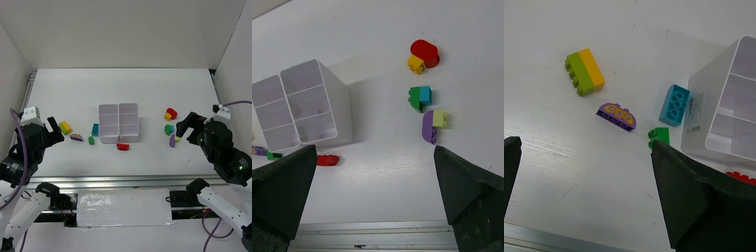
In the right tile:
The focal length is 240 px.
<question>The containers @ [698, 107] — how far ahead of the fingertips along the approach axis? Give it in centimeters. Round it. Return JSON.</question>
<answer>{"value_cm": 17}</answer>
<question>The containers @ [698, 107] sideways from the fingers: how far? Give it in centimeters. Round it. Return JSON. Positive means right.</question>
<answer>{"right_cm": 17}</answer>
